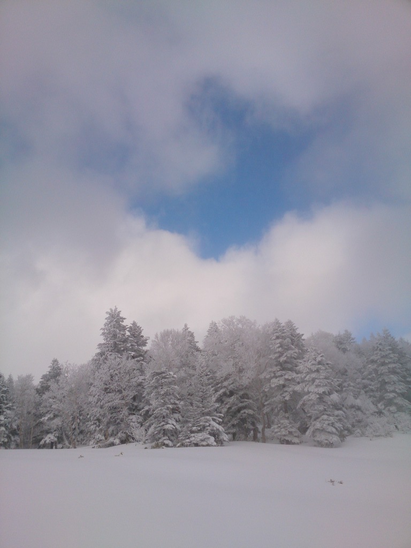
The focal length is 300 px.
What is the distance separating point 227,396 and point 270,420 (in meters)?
8.31

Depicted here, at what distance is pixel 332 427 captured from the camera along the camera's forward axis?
23.7 meters

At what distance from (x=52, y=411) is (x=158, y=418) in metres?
17.3

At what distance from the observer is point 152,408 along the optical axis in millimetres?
22312

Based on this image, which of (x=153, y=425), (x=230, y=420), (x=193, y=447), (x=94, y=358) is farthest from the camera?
(x=94, y=358)

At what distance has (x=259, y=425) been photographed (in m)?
32.0

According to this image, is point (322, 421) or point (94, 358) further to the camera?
point (94, 358)

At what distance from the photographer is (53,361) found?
1576 inches

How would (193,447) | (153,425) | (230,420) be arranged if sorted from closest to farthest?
(193,447)
(153,425)
(230,420)

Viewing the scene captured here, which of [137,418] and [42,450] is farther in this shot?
[137,418]

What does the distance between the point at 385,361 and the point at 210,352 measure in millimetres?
14137

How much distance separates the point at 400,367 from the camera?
19172 millimetres

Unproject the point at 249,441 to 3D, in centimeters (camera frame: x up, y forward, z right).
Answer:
(-1354, 2461, 356)

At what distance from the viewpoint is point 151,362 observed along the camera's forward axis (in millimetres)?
26172

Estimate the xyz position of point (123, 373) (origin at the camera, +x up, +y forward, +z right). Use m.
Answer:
(-8.67, 26.50, -7.14)

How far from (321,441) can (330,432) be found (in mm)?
1030

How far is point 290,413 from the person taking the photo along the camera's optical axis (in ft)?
89.4

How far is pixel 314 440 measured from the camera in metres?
24.5

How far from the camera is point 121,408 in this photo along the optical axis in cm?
2678

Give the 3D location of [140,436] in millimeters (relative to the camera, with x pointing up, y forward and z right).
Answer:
(-12584, 23625, -5038)

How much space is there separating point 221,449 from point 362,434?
58.4ft

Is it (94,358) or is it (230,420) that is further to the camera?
(94,358)

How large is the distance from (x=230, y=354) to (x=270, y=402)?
17.9 feet
